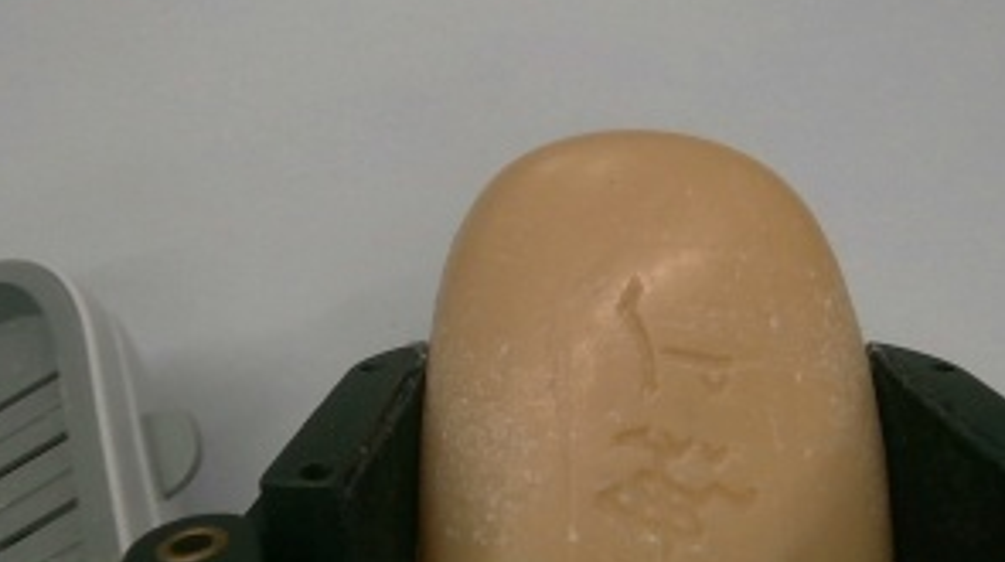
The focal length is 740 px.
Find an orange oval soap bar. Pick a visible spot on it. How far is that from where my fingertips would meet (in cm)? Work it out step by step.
Where the fingertips would meet: at (632, 403), depth ≈ 11.4 cm
Orange oval soap bar: at (655, 522), depth ≈ 7.4 cm
Forward = object depth − fingertip depth = 7.4 − 11.4 = -4.0 cm
Right of the fingertips ≈ -0.1 cm
Down from the fingertips ≈ 0.9 cm
Distance = √(forward² + right² + down²) = √((-4.0)² + (-0.1)² + 0.9²) = 4.1 cm
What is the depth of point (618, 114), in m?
0.255
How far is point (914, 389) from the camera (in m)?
0.084
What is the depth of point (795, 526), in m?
0.075
